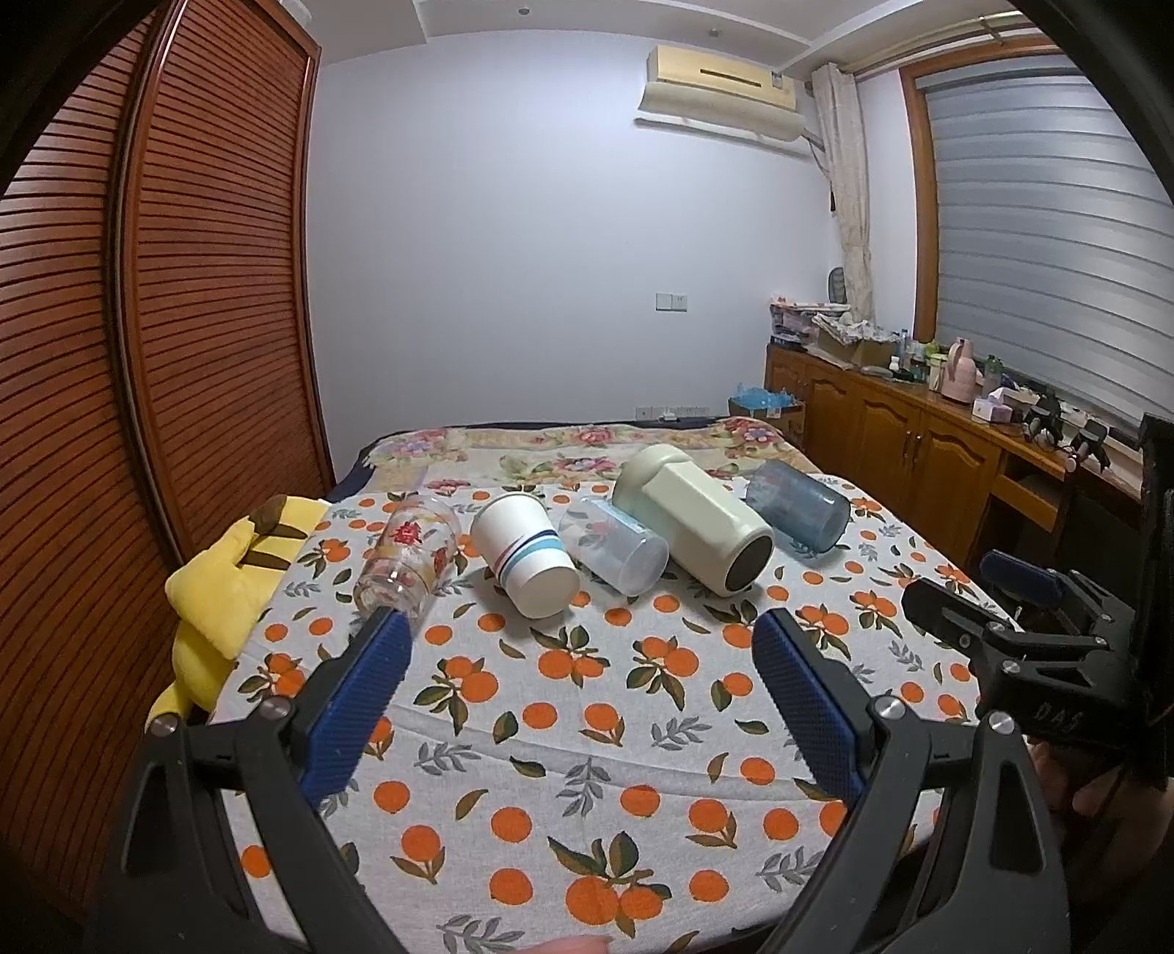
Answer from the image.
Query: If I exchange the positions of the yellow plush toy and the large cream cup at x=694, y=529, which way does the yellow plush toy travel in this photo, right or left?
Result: right
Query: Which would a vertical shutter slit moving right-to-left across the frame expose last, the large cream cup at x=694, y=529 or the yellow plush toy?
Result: the yellow plush toy
